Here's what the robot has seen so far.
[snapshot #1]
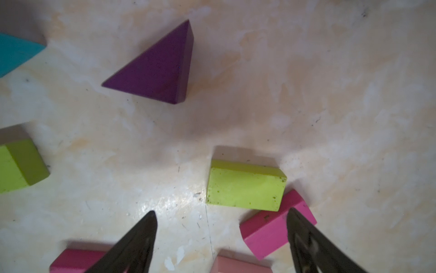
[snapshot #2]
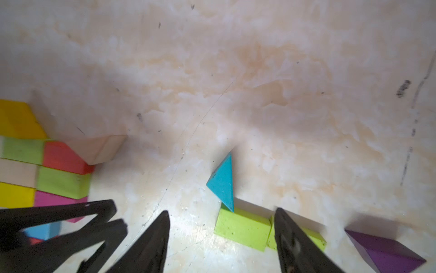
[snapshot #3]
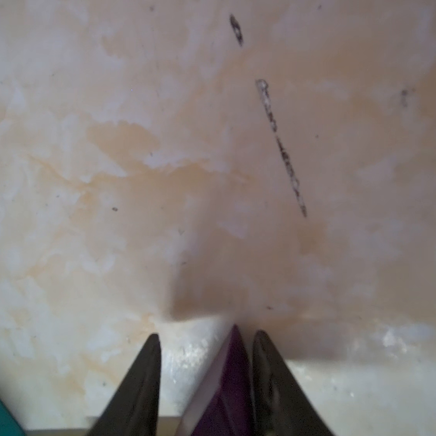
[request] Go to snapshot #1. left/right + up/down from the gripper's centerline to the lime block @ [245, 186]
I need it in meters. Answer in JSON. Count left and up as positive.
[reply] {"left_m": -0.021, "up_m": 0.001}
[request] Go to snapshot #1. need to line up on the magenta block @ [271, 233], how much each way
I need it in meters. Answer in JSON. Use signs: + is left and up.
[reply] {"left_m": -0.045, "up_m": -0.043}
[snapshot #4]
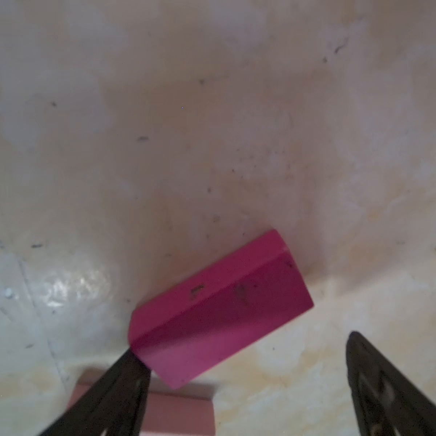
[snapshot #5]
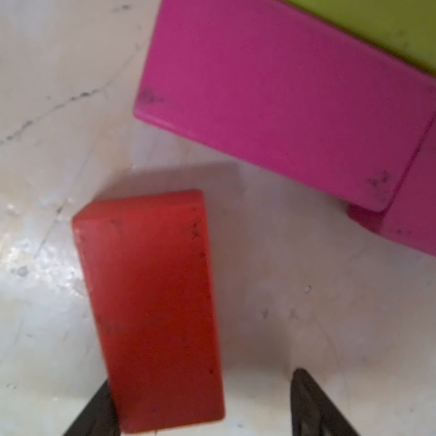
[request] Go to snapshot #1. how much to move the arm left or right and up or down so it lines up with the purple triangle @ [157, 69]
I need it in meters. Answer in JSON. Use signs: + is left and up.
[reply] {"left_m": 0.034, "up_m": 0.080}
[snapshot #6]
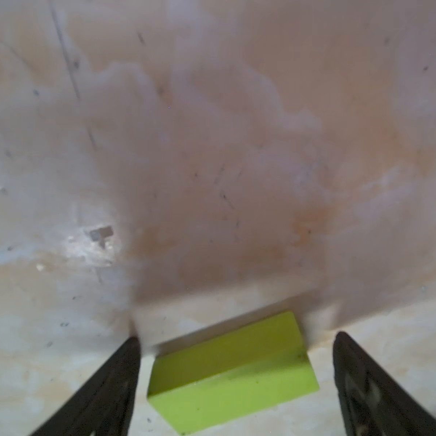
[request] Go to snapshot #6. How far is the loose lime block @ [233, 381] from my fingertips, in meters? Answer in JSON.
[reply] {"estimate_m": 0.008}
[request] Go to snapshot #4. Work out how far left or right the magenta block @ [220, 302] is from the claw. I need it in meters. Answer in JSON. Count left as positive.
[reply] {"left_m": 0.009}
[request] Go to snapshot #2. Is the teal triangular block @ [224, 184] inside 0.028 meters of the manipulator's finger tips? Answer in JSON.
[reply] {"estimate": false}
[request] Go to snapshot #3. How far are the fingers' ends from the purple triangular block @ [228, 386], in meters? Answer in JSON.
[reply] {"estimate_m": 0.018}
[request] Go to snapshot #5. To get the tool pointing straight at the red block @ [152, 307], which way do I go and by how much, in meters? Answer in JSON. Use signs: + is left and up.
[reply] {"left_m": 0.013, "up_m": 0.037}
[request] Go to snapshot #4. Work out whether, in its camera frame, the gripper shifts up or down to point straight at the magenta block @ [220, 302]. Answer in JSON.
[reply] {"estimate": "up"}
